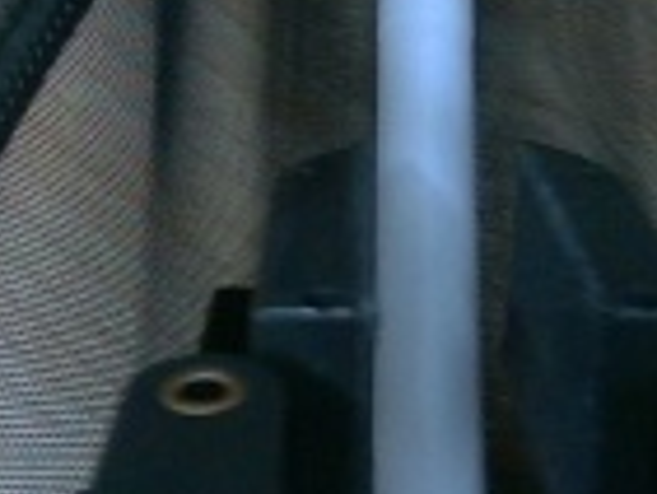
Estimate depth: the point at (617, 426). About 0.074 m
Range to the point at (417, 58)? About 0.107 m
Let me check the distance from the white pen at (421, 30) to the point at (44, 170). About 0.051 m
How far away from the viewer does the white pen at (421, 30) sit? About 0.109 m
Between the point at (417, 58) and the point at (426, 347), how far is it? About 0.033 m
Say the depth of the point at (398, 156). About 0.099 m
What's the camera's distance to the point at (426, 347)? About 0.092 m
